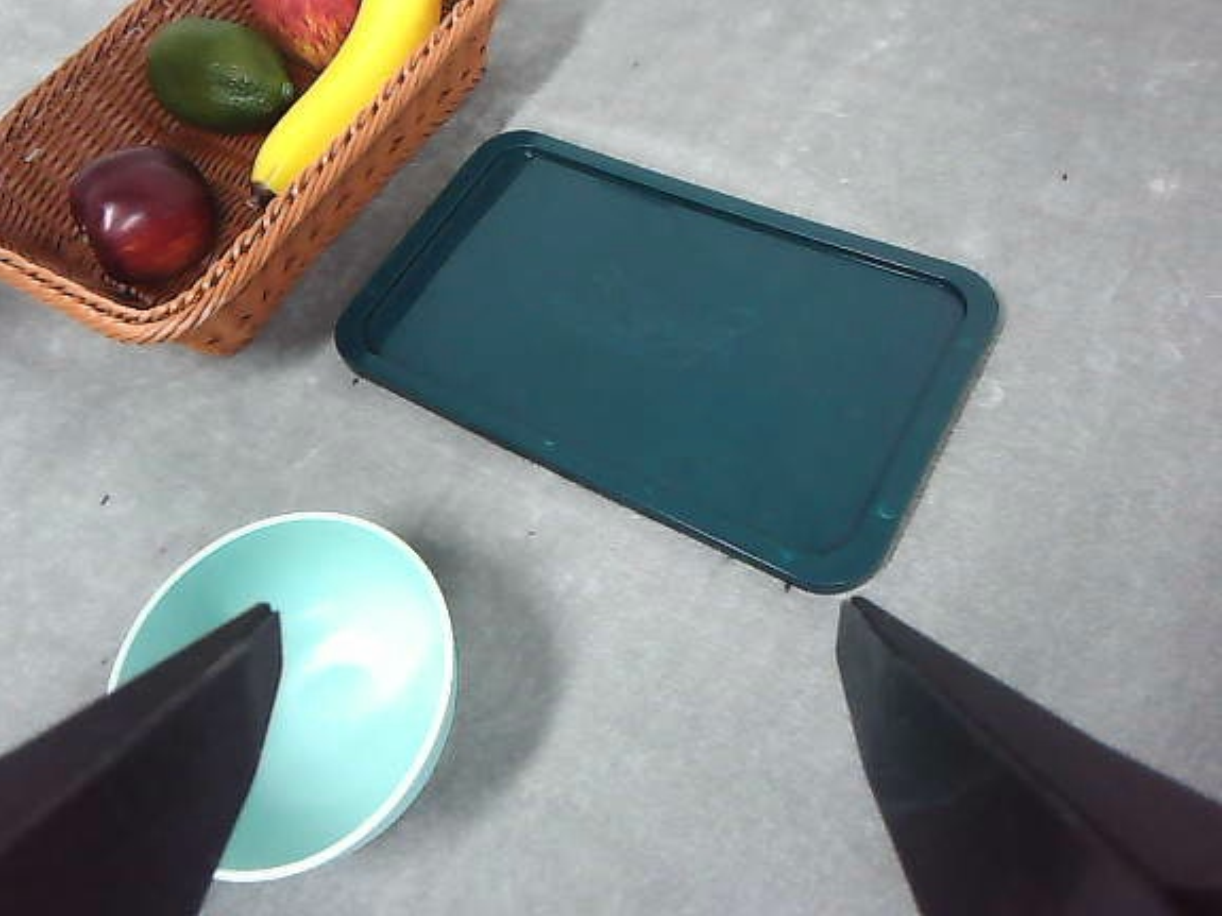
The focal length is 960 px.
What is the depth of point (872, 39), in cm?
50.8
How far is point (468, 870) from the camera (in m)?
0.329
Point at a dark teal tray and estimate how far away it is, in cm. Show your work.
Pixel: (670, 351)
Edges: (426, 209), (937, 456)
Size in pixels = √((937 − 426)² + (456 − 209)²) = 568 px
True size ≈ 27.1 cm
Distance from the camera = focal length × true size / size in pixels = 960 × 27.1 / 568 = 45.8 cm
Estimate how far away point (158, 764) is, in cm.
9.2
